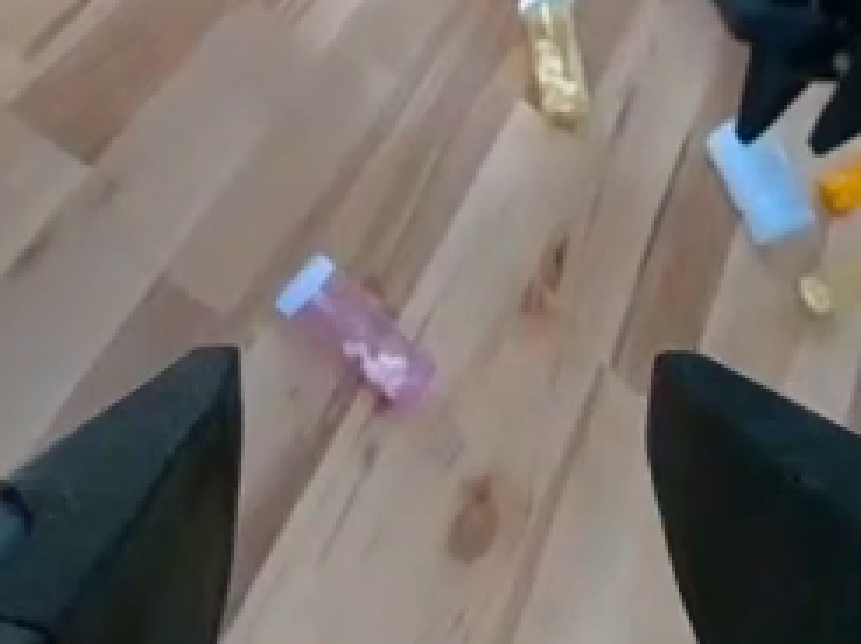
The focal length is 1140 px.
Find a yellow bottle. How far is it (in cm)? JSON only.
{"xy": [547, 5], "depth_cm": 55.8}
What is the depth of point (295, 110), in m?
0.49
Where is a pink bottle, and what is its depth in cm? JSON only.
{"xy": [330, 302], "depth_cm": 43.8}
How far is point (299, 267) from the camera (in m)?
0.45
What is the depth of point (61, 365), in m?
0.39
